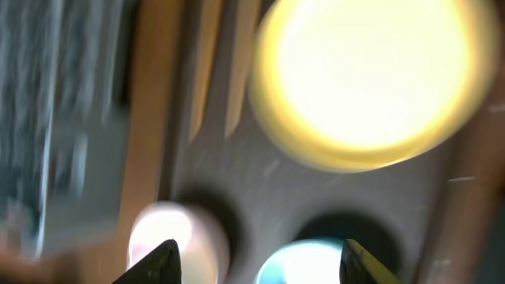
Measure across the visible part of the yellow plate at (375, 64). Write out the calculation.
Real span: about 20.7 cm
Opposite edges: (252, 71), (493, 71)
Span in pixels = 493 - 252 = 241 px
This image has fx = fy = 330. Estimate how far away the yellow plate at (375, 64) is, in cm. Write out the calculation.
Distance = focal length * real span / span in pixels = 330 * 20.7 / 241 = 28.3 cm
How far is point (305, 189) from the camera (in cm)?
32.1
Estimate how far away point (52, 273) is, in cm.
51.1
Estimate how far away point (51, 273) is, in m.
0.512
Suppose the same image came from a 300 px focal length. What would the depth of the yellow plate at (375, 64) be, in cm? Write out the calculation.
Distance = focal length * real span / span in pixels = 300 * 20.7 / 241 = 25.8 cm
